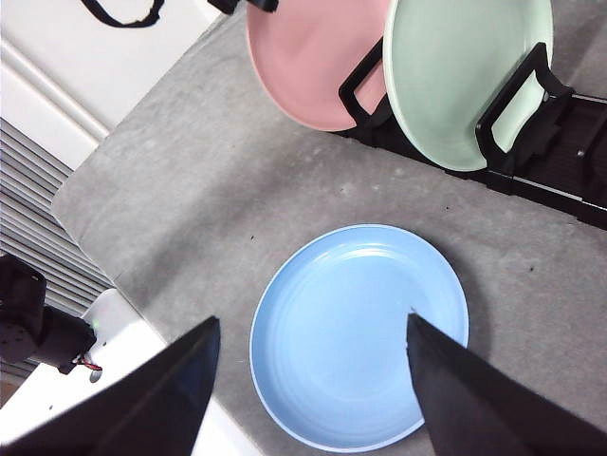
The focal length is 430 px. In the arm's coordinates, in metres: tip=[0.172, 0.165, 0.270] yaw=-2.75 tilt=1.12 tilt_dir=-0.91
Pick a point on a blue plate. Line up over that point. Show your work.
Blue plate: at (329, 366)
Where the gripper would land: below the image
Error right in the image ≈ -0.106 m
Error up in the image ≈ 0.087 m
Image right, in the arm's axes = (cos(yaw), sin(yaw)) = (cos(-2.75), sin(-2.75)) = (-0.924, -0.382)
Image up, in the arm's axes = (-sin(yaw), cos(yaw)) = (0.382, -0.924)
Move = error right × image right + error up × image up = -0.106 × (-0.924, -0.382) + 0.087 × (0.382, -0.924) = (0.131, -0.040) m
Goal = tip + move = (0.172, 0.165) + (0.131, -0.040) = (0.303, 0.125) m
Length of the move = √(0.131² + (-0.040)²) = 0.137 m
Lined up before the move (within 0.02 m)? 0.137 ≥ 0.02, so no
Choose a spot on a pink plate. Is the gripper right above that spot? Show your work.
Pink plate: at (306, 47)
Where the gripper would land: below the image
Error right in the image ≈ -0.070 m
Error up in the image ≈ 0.403 m
Image right, in the arm's axes = (cos(yaw), sin(yaw)) = (cos(-2.75), sin(-2.75)) = (-0.924, -0.382)
Image up, in the arm's axes = (-sin(yaw), cos(yaw)) = (0.382, -0.924)
Move = error right × image right + error up × image up = -0.070 × (-0.924, -0.382) + 0.403 × (0.382, -0.924) = (0.219, -0.346) m
Goal = tip + move = (0.172, 0.165) + (0.219, -0.346) = (0.391, -0.181) m
Length of the move = √(0.219² + (-0.346)²) = 0.409 m
Lined up (within 0.02 m)? 0.409 ≥ 0.02, so no
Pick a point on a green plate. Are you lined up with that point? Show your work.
Green plate: at (451, 52)
Where the gripper would land: below the image
Error right in the image ≈ 0.067 m
Error up in the image ≈ 0.296 m
Image right, in the arm's axes = (cos(yaw), sin(yaw)) = (cos(-2.75), sin(-2.75)) = (-0.924, -0.382)
Image up, in the arm's axes = (-sin(yaw), cos(yaw)) = (0.382, -0.924)
Move = error right × image right + error up × image up = 0.067 × (-0.924, -0.382) + 0.296 × (0.382, -0.924) = (0.051, -0.299) m
Goal = tip + move = (0.172, 0.165) + (0.051, -0.299) = (0.223, -0.134) m
Length of the move = √(0.051² + (-0.299)²) = 0.303 m
Lined up (within 0.02 m)? 0.303 ≥ 0.02, so no
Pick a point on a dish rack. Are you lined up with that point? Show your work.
Dish rack: at (553, 166)
Where the gripper would land: below the image
Error right in the image ≈ 0.119 m
Error up in the image ≈ 0.228 m
Image right, in the arm's axes = (cos(yaw), sin(yaw)) = (cos(-2.75), sin(-2.75)) = (-0.924, -0.382)
Image up, in the arm's axes = (-sin(yaw), cos(yaw)) = (0.382, -0.924)
Move = error right × image right + error up × image up = 0.119 × (-0.924, -0.382) + 0.228 × (0.382, -0.924) = (-0.023, -0.256) m
Goal = tip + move = (0.172, 0.165) + (-0.023, -0.256) = (0.149, -0.091) m
Length of the move = √((-0.023)² + (-0.256)²) = 0.257 m
Lined up (within 0.02 m)? 0.257 ≥ 0.02, so no
